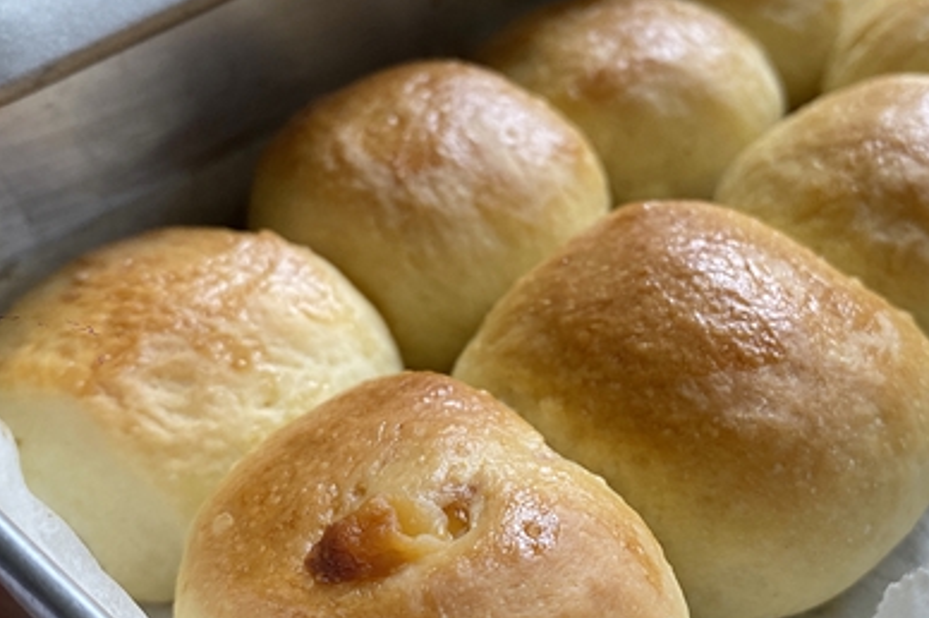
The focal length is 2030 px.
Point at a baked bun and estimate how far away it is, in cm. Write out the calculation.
Pixel: (731, 398)
Endpoints: (530, 274), (918, 518)
Apparent span = sqrt((918 - 530)^2 + (518 - 274)^2) = 458 px
Physical span: about 6.5 cm
Depth = focal length * physical span / apparent span = 2030 * 6.5 / 458 = 28.8 cm
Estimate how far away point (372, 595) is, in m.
0.252
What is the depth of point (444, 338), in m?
0.330
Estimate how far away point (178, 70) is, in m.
0.332
